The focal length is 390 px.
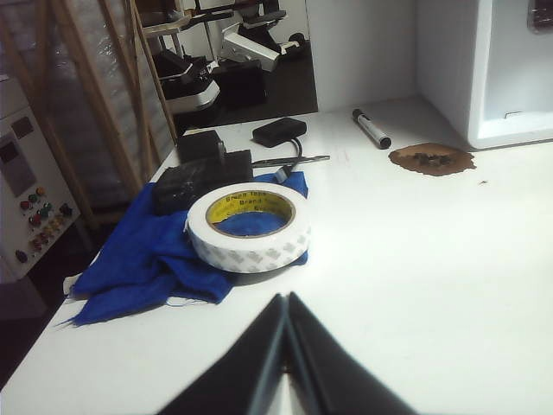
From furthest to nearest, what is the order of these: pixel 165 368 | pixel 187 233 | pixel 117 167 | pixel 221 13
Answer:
1. pixel 221 13
2. pixel 117 167
3. pixel 187 233
4. pixel 165 368

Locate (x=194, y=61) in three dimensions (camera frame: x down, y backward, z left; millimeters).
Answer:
(-1122, -3008, 680)

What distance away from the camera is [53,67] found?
1.680 m

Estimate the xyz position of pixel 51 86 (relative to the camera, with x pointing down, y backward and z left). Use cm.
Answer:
(-53.6, -172.4, 101.7)

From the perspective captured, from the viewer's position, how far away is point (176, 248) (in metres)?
0.353

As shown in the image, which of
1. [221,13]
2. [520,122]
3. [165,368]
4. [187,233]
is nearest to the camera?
[165,368]

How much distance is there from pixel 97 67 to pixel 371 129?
159.9 centimetres

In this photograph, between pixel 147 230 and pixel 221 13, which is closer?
pixel 147 230

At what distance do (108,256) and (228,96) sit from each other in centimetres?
301.3

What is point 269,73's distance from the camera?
3.611 metres

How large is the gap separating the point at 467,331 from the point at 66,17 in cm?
184.2

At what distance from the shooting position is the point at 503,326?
261 mm

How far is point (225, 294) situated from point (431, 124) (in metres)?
0.396

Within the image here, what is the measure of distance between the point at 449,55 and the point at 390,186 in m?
0.197

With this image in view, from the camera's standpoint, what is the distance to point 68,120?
181.6 centimetres

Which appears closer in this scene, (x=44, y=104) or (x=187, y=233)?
(x=187, y=233)

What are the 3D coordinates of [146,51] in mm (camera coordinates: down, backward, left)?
(-888, -2228, 776)

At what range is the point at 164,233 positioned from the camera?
376 millimetres

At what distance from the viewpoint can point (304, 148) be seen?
1.835 feet

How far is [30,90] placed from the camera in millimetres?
1692

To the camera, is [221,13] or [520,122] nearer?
[520,122]

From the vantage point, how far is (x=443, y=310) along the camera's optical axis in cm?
28.0

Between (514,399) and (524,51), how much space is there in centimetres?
38.0
